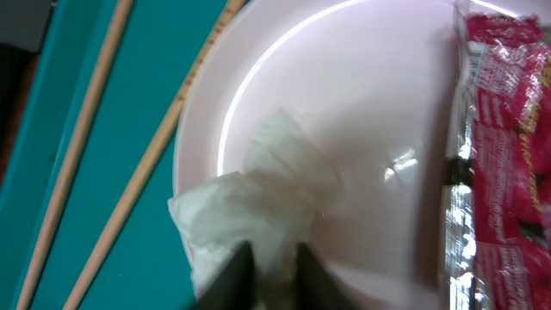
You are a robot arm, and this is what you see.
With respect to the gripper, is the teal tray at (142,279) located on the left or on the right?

Left, as far as I can tell.

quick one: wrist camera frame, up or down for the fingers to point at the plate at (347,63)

Up in the wrist-cam view.

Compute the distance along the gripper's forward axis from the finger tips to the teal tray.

Close to 3.7 centimeters.

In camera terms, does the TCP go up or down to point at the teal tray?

Down, in the image.

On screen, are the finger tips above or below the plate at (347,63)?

The finger tips appear below the plate at (347,63) in the photo.

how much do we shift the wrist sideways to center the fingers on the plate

Best guess: 3.4 centimeters right.

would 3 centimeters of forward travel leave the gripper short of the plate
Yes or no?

Yes

